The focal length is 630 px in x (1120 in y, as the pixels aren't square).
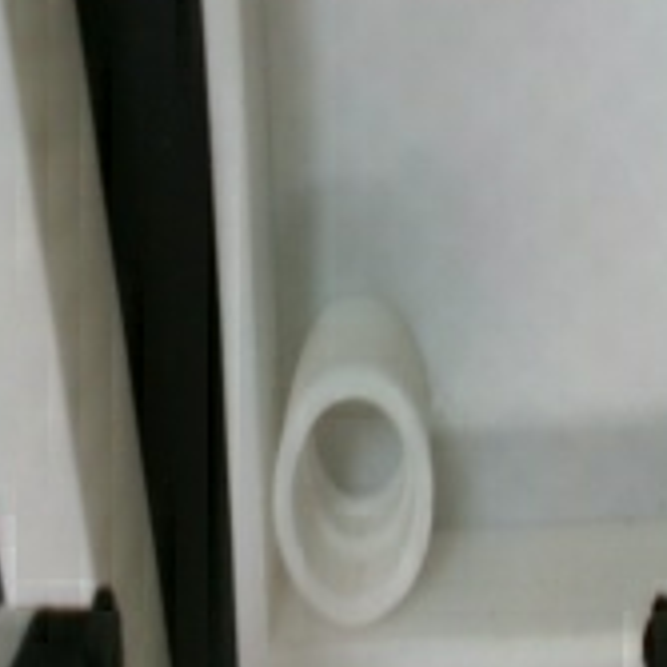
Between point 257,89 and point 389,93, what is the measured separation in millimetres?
30

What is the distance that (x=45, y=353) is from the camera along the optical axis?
13.1 cm

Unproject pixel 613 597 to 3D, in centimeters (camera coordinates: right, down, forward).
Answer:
(6.0, 3.2, 13.5)

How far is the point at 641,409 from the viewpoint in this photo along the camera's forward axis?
0.504 feet

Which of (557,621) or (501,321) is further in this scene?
(501,321)

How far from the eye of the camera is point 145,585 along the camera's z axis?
0.525 ft

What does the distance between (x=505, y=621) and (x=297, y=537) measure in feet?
0.147

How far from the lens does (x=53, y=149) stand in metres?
0.134

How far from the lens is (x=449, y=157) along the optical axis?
0.474 feet

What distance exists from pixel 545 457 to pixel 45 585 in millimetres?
118

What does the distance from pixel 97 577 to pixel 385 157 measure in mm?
83

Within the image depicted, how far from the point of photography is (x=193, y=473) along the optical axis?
161mm

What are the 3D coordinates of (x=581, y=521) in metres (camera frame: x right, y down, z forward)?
(0.062, 0.026, 0.157)

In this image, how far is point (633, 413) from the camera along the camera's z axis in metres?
0.154

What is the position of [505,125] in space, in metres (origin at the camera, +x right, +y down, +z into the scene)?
(0.039, -0.027, 0.143)

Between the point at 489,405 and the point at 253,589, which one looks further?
the point at 489,405

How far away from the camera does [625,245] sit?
14.7cm

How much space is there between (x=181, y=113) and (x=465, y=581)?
8.8cm

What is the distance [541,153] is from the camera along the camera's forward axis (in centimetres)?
14.4

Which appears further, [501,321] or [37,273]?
[501,321]

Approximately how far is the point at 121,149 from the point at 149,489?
4.9 cm
